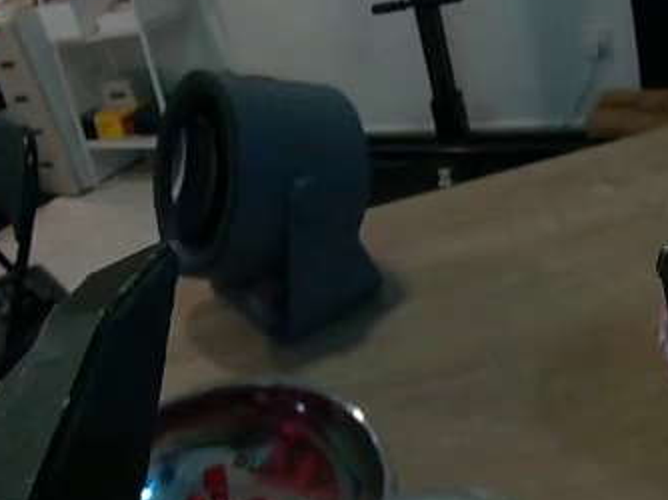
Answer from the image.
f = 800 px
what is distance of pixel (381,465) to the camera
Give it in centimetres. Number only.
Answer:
33.6
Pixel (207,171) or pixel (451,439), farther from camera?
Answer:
pixel (207,171)
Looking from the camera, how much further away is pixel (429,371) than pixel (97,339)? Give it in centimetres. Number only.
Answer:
39.6
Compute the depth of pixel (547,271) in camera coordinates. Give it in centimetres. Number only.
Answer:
54.1
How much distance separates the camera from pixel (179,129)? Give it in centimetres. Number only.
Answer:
58.5
